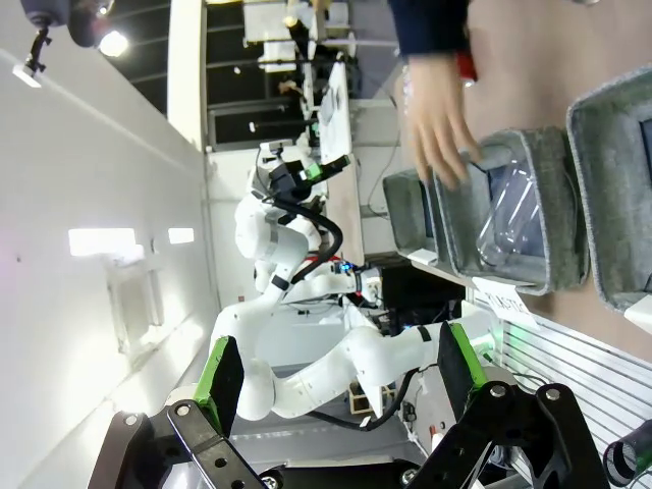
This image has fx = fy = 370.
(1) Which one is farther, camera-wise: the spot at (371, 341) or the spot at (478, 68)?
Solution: the spot at (371, 341)
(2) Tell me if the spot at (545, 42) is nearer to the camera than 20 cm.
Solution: no
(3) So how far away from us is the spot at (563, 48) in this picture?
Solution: 35.3 cm
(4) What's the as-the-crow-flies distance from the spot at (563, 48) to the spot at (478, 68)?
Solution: 26.8 cm
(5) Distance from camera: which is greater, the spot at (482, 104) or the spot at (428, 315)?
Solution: the spot at (428, 315)
